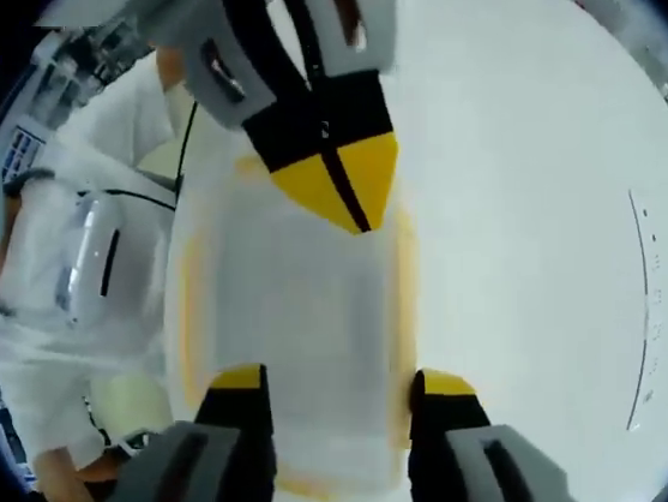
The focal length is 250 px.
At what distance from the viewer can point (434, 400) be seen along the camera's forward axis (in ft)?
0.233

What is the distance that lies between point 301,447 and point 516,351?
0.607 feet

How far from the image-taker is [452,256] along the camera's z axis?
16.6cm

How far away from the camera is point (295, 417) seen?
16.8cm

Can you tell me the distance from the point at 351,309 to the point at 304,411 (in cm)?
9.1

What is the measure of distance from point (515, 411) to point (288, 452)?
18.8 cm

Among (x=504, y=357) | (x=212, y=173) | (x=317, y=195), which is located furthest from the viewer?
(x=212, y=173)

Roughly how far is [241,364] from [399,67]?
1.102 feet

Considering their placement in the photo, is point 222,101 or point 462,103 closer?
point 222,101

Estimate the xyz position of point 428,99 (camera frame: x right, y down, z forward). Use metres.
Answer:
(0.090, -0.149, 0.201)

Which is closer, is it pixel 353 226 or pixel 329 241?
pixel 353 226

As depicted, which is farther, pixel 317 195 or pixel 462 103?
pixel 462 103

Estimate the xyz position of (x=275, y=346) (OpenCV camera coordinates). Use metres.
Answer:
(-0.047, 0.075, 0.185)

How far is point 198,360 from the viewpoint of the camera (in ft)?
0.659

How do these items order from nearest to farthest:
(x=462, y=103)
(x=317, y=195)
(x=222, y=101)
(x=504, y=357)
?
(x=222, y=101) → (x=317, y=195) → (x=504, y=357) → (x=462, y=103)

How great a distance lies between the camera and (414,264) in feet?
0.566

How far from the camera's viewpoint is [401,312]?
0.167 m

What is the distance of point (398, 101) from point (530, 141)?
0.440 feet

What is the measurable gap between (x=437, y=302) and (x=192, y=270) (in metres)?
0.222

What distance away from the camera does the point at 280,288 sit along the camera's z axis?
0.194 metres

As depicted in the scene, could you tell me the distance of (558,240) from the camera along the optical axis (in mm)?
144

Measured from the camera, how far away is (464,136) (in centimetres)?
18.3

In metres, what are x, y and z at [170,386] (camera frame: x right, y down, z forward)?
(-0.181, 0.145, 0.204)
